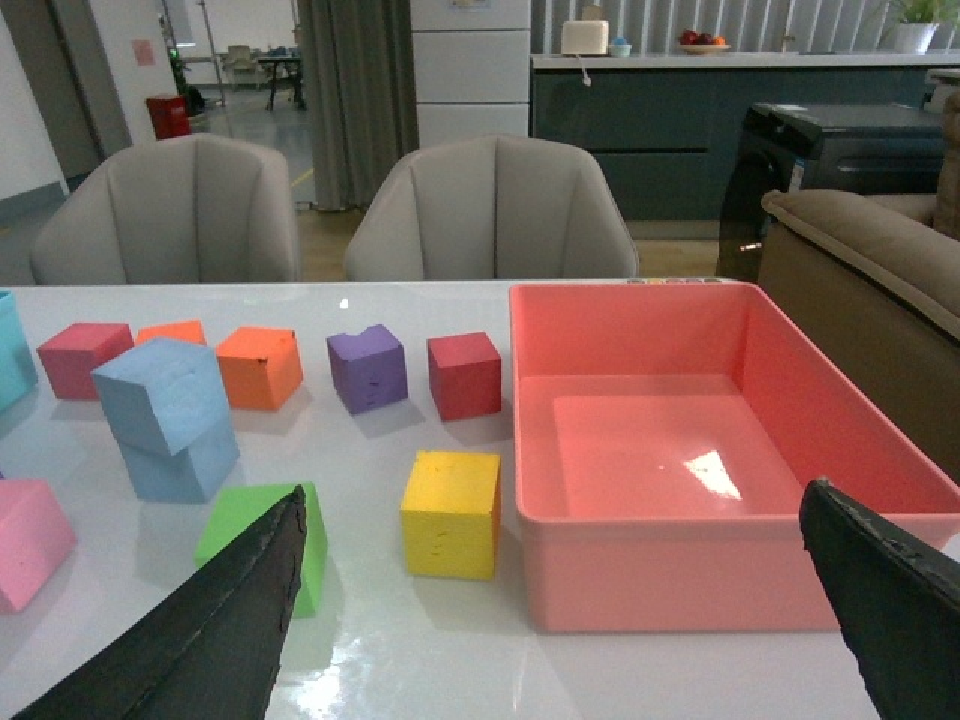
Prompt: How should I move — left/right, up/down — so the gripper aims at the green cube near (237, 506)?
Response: 16.5 cm left and 19.8 cm down

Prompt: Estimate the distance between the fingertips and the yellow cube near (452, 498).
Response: 29.6 cm

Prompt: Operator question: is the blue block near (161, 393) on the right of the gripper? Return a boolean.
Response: false

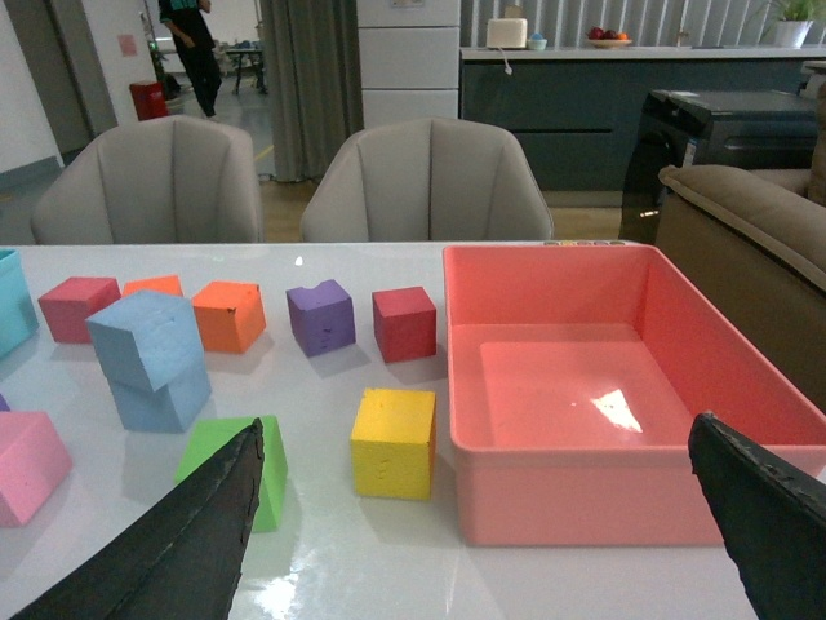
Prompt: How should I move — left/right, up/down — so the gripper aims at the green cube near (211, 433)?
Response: 16.1 cm left and 19.8 cm down

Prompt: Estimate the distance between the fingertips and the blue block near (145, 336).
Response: 39.2 cm

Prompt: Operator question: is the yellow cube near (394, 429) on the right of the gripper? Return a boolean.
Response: false

